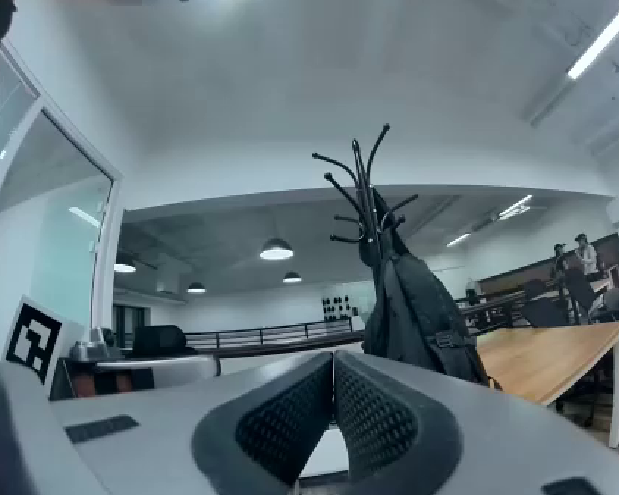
### Between pixel (358, 407) and the backpack at pixel (423, 310), what's closest to the camera?
[A] the backpack at pixel (423, 310)
[B] pixel (358, 407)
[B]

### delta depth pixel (459, 187) vs pixel (459, 319)?
[A] 232 cm
[B] 138 cm
[B]

### What's the camera depth reading for pixel (429, 329)?
[A] 17 cm
[B] 11 cm
[C] 26 cm
[D] 41 cm
[D]

### distance from pixel (429, 329) to the backpack at pixel (423, 310)?
[A] 8 cm
[B] 4 cm
[B]

### Pixel (236, 179) from pixel (459, 187), distance?
[A] 100 cm
[B] 205 cm
[B]

### I'd like to know which is nearer the camera: pixel (194, 338) or pixel (236, 179).
[A] pixel (236, 179)
[B] pixel (194, 338)
[A]

### What's the z-distance of pixel (351, 188) from the camera?
[A] 85 cm
[B] 178 cm
[C] 41 cm
[B]

